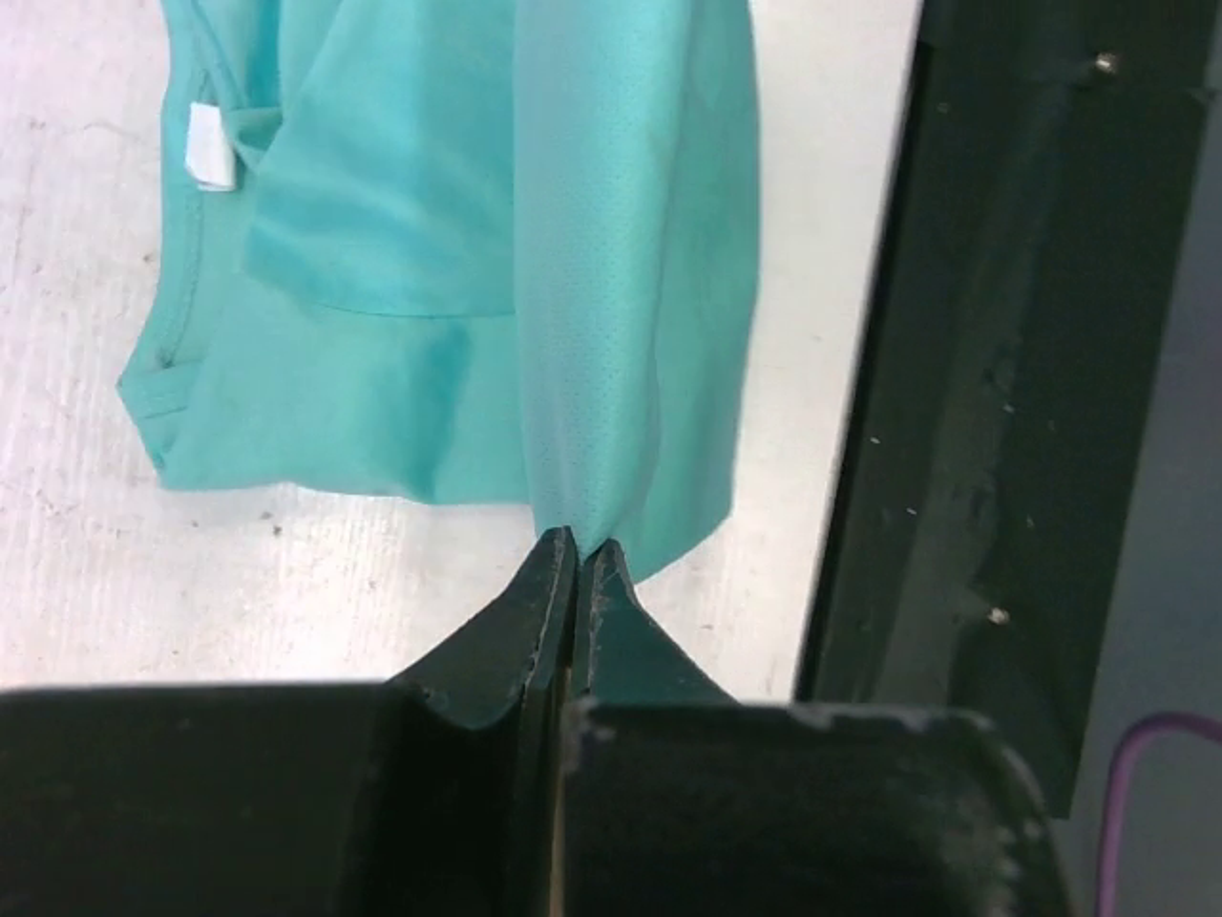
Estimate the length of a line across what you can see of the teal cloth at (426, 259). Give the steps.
Real span ~ 22.1 cm
Opposite edges: (162, 230), (753, 295)
Span in the image = sqrt((753 - 162)**2 + (295 - 230)**2) = 595 px
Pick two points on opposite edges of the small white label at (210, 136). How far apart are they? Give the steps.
Real span ~ 3.0 cm
Opposite edges: (210, 106), (210, 190)
Span in the image = 190 - 106 = 84 px
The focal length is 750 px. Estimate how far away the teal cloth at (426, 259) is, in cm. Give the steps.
Depth = focal length * real span / span in the image = 750 * 22.1 / 595 = 27.9 cm
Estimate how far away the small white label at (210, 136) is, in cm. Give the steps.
Depth = focal length * real span / span in the image = 750 * 3.0 / 84 = 26.8 cm
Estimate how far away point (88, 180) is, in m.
0.26
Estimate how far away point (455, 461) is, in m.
0.29
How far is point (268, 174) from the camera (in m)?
0.27
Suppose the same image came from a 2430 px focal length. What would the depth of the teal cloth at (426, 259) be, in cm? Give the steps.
Depth = focal length * real span / span in the image = 2430 * 22.1 / 595 = 90.3 cm
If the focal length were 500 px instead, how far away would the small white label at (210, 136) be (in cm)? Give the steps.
Depth = focal length * real span / span in the image = 500 * 3.0 / 84 = 17.9 cm
